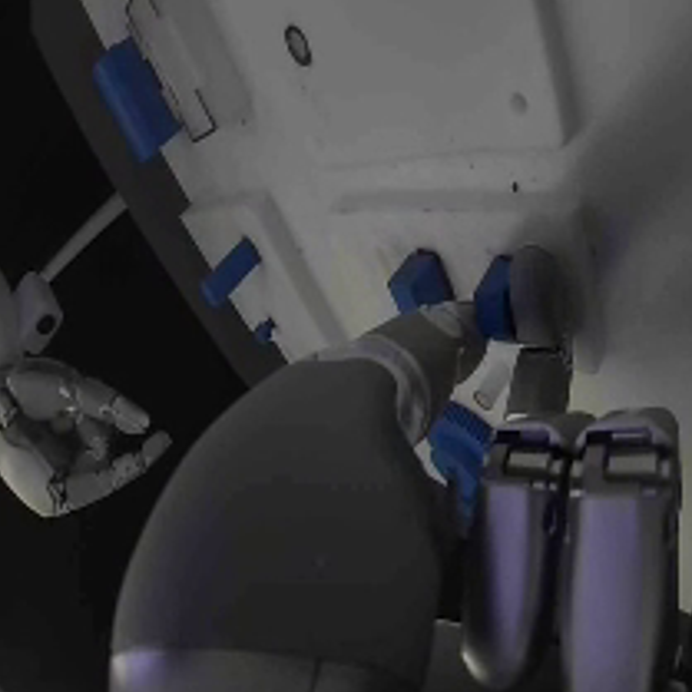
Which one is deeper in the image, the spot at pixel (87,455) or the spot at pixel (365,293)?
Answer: spot at pixel (87,455)
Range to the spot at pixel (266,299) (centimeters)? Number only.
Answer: 31.7
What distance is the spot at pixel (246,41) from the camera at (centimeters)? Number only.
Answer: 17.8
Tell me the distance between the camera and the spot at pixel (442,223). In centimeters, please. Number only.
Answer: 14.7
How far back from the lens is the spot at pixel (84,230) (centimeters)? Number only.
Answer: 121.1
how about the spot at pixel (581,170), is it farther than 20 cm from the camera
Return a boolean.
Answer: false
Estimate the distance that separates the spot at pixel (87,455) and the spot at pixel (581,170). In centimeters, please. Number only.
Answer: 41.4
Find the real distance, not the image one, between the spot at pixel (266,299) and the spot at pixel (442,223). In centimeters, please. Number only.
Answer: 19.2
